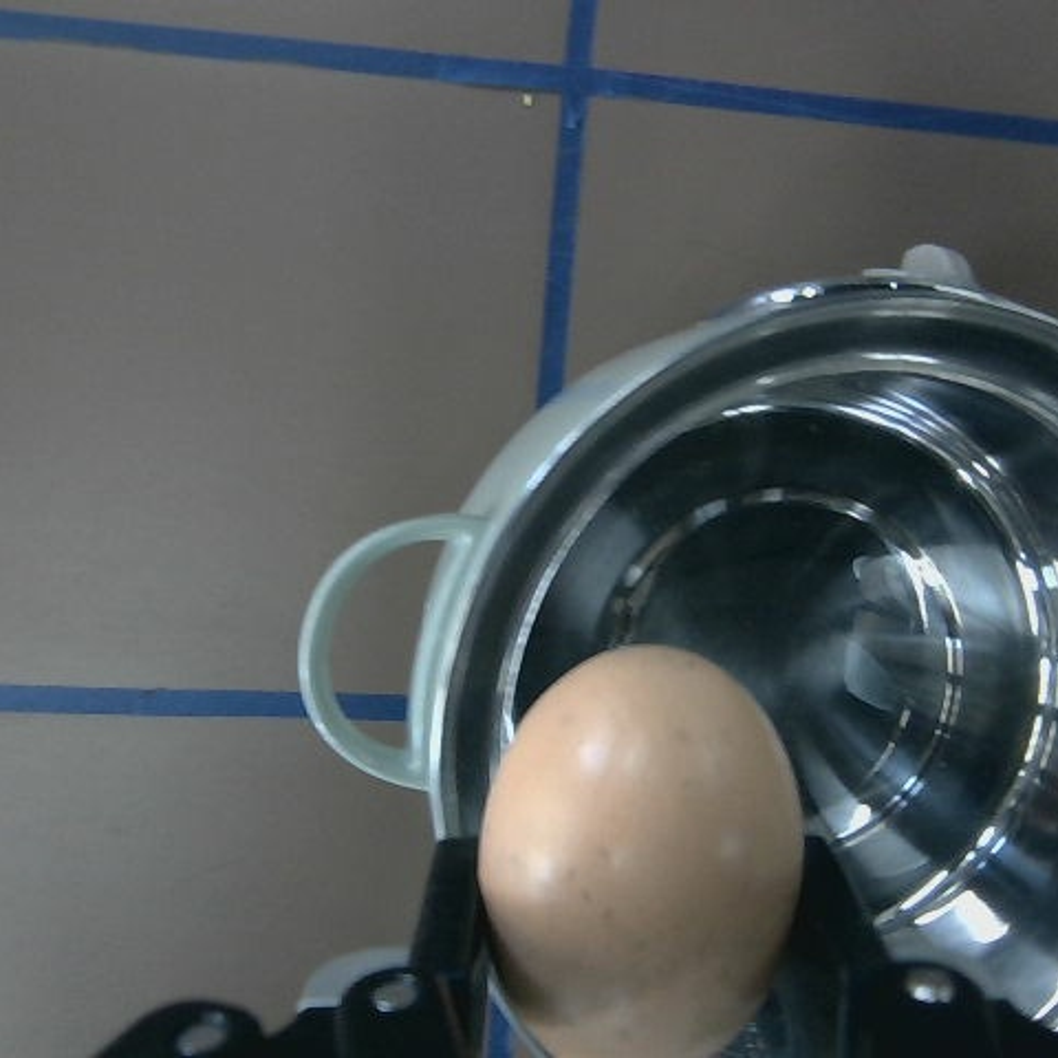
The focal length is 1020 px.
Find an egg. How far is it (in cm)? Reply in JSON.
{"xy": [640, 865], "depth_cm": 12.2}
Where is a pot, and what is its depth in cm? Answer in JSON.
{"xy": [889, 494], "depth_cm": 34.2}
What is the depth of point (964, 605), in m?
0.350
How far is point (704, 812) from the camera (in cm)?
12.6
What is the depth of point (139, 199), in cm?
37.3
